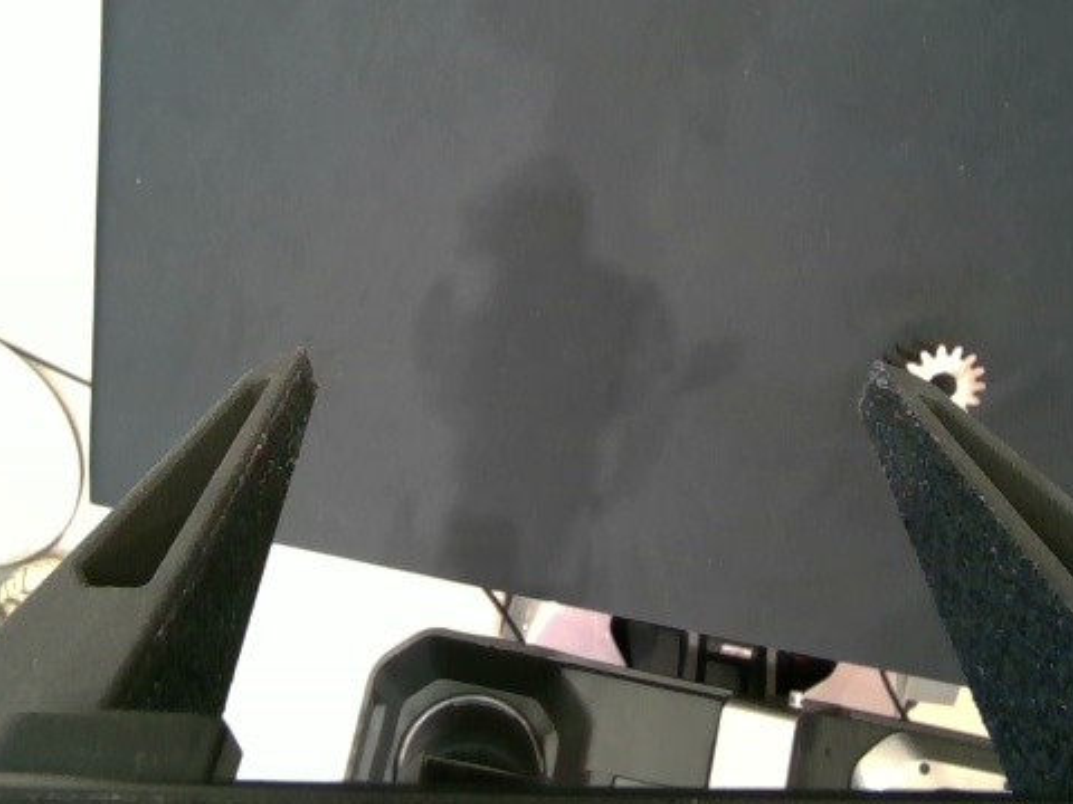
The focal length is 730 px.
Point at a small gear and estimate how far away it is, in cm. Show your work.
Location: (946, 365)
Endpoints: (925, 351), (980, 390)
Size in the image = sqrt((980 - 925)^2 + (390 - 351)^2) = 67 px
True size: about 3.1 cm
Distance = focal length * true size / size in the image = 730 * 3.1 / 67 = 33.8 cm
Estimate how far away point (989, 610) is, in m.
0.090
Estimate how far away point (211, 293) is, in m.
0.375
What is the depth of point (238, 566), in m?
0.093
